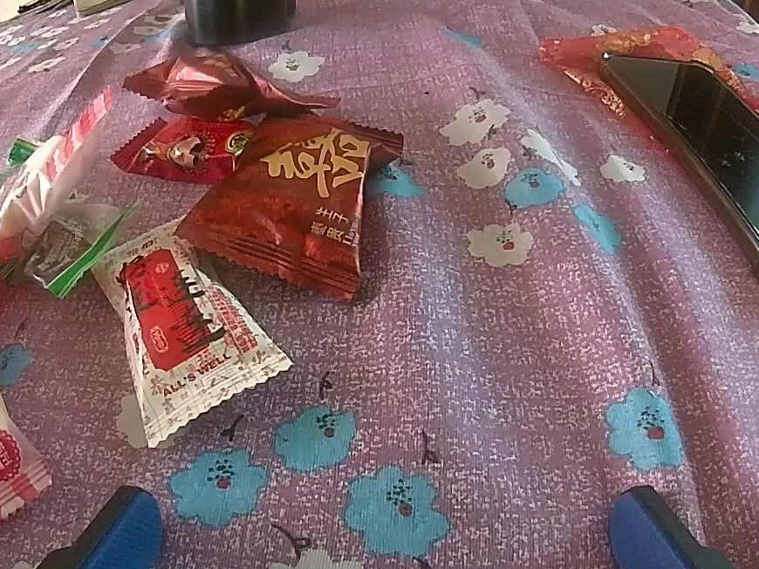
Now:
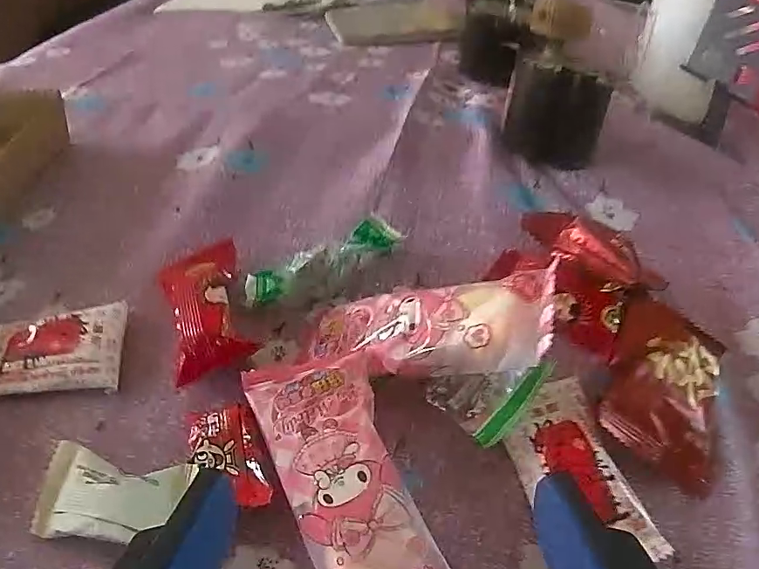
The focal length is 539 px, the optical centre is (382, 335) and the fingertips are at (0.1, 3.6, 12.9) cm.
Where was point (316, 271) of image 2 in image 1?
out of view
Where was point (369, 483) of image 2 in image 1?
out of view
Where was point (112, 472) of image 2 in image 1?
out of view
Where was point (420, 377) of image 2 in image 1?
[20, 253]
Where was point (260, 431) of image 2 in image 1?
out of view
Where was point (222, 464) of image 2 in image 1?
out of view
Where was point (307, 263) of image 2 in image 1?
out of view
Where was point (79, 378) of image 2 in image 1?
out of view
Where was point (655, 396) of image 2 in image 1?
[262, 195]
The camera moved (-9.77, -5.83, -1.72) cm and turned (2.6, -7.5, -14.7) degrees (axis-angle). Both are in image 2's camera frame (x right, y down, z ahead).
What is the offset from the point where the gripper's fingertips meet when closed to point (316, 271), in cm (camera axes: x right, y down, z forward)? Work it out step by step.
Match in image 1: out of view, so can't triangulate
Estimated depth: about 20.1 cm
Right of the camera = (x - centre x) * depth / focal length = (316 - 382) * 20.1 / 539 = -2.5 cm
Down from the camera = (y - centre y) * depth / focal length = (271 - 335) * 20.1 / 539 = -2.4 cm
From the fingertips = (right, down, depth) - fingertips = (-2.5, -2.4, 20.1) - (0.1, 3.6, 12.9) = (-2.6, -6.0, 7.2) cm
If I closed now, would that point be between the fingertips? no
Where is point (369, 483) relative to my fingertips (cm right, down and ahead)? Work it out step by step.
Match in image 1: out of view, so can't triangulate
Estimated depth: about 14.3 cm
Right of the camera = (x - centre x) * depth / focal length = (369 - 382) * 14.3 / 539 = -0.3 cm
Down from the camera = (y - centre y) * depth / focal length = (483 - 335) * 14.3 / 539 = 3.9 cm
From the fingertips = (right, down, depth) - fingertips = (-0.3, 3.9, 14.3) - (0.1, 3.6, 12.9) = (-0.4, 0.3, 1.4) cm
If I closed now, would that point be between the fingertips? maybe
